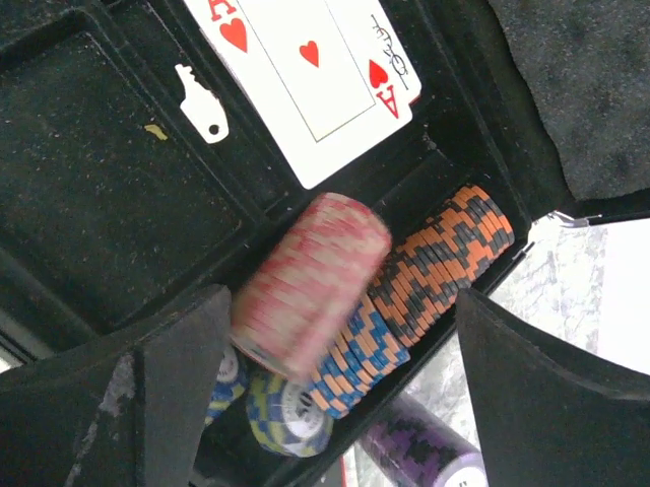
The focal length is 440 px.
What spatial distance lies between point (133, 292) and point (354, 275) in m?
0.088

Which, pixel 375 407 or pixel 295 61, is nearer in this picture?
pixel 295 61

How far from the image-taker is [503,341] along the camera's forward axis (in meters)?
0.098

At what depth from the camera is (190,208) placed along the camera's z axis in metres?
0.184

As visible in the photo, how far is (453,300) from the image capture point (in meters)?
0.204

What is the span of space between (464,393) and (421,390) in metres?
0.035

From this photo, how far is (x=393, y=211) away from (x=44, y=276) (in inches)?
5.83

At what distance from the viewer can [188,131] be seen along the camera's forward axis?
17.2cm

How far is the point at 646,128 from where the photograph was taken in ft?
0.609

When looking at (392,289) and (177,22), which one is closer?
(177,22)

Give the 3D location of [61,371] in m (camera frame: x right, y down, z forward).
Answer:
(-0.045, 0.022, 0.079)

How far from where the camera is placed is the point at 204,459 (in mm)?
171

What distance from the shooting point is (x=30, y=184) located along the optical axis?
6.40 inches

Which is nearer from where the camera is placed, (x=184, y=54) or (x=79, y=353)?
(x=79, y=353)

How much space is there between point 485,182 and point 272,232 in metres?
0.110

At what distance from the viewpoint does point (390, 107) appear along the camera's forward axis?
194mm

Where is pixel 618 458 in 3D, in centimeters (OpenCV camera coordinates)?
(3.9, 2.9, 5.5)

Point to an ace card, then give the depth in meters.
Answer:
(311,77), 0.178 meters
